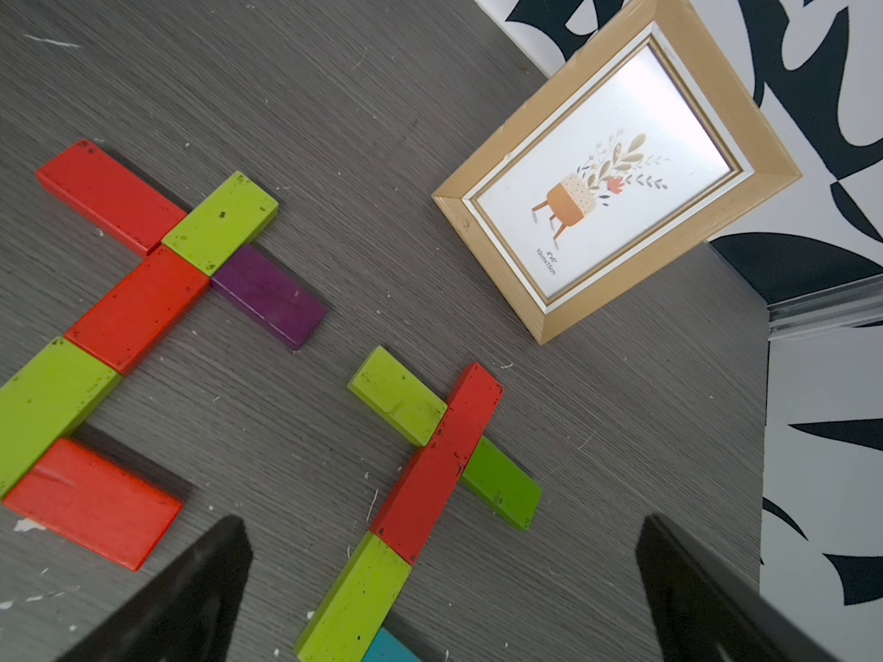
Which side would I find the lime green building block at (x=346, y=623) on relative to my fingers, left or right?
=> Left.
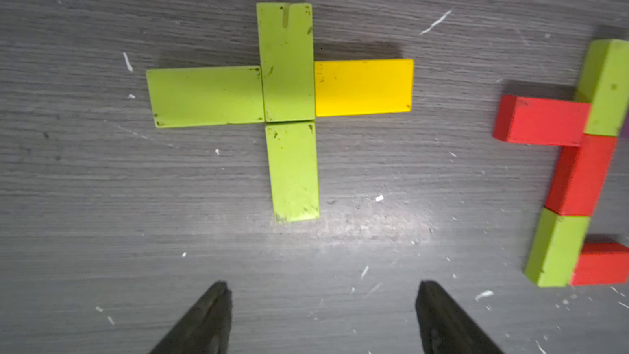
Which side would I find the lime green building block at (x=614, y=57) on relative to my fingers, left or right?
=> Right.
